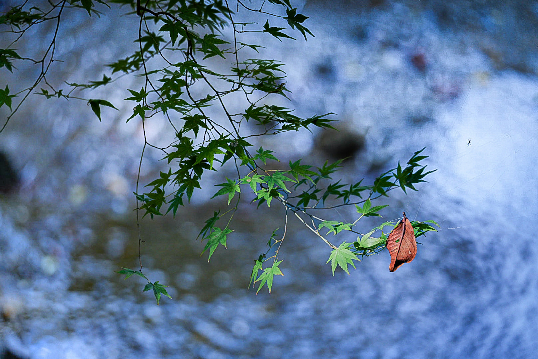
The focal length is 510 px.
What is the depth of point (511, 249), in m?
1.083
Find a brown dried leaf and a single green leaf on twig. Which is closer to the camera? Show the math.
Brown dried leaf: pixel (401, 244), depth ≈ 63.4 cm
Single green leaf on twig: pixel (256, 268), depth ≈ 72.9 cm
Comparison: 63.4 < 72.9
Closer to the camera: brown dried leaf
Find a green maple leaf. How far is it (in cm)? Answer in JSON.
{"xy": [342, 257], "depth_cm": 69.9}
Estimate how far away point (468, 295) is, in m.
1.053
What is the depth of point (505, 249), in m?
1.092
